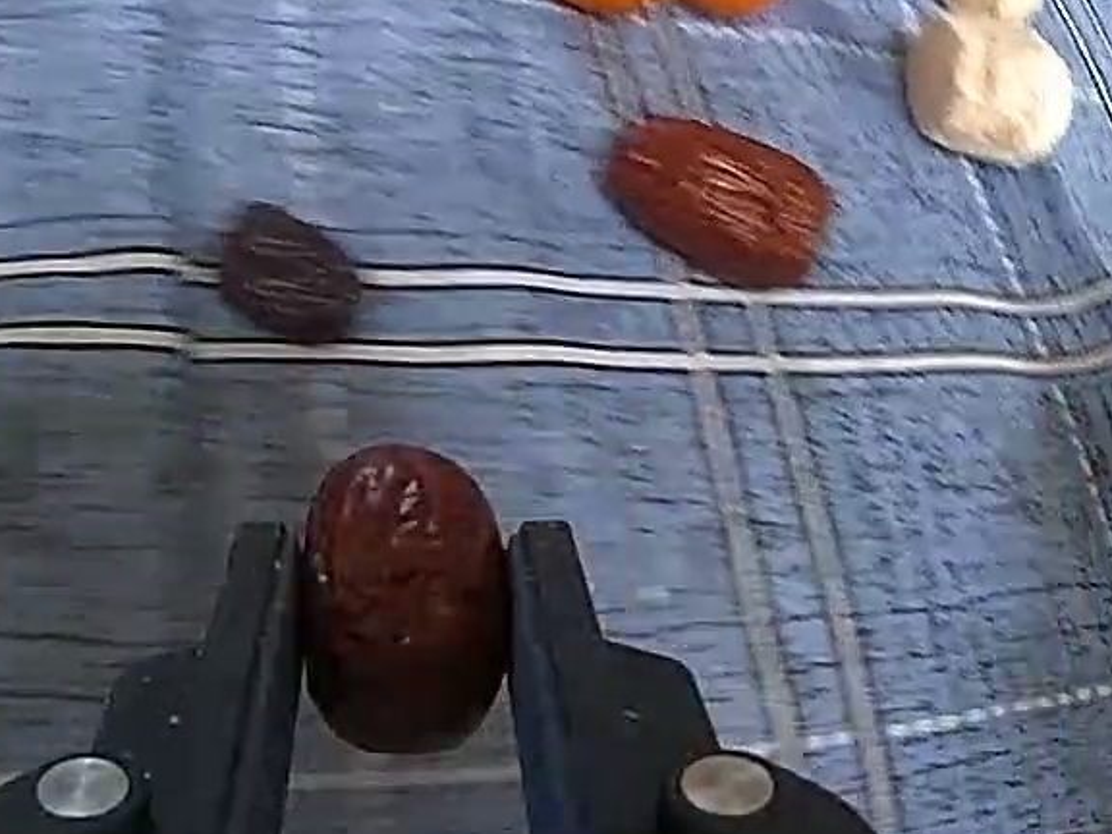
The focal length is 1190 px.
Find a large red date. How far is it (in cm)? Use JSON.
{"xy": [717, 203], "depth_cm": 21.2}
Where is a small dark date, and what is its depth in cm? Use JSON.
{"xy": [288, 271], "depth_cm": 19.2}
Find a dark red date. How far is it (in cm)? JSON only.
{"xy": [404, 589], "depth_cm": 11.2}
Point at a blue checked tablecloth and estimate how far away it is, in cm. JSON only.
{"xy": [101, 26], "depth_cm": 22.6}
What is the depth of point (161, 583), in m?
0.171
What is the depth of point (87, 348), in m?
0.189
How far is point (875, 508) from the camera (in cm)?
20.4
